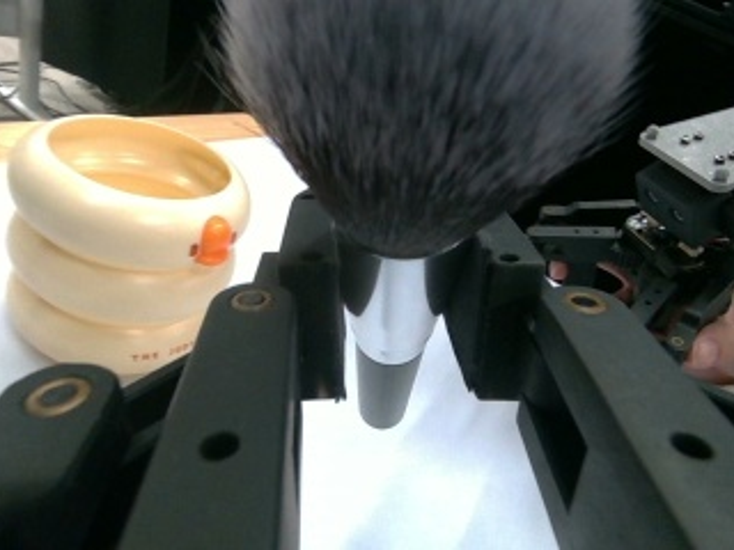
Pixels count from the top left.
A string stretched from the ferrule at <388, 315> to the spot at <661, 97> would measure 1.162 m.
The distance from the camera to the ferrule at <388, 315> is 0.101 m.
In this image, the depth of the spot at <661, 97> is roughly 1.023 m.
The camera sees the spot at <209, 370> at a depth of 0.064 m.
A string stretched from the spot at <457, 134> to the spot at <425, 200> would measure 0.011 m.
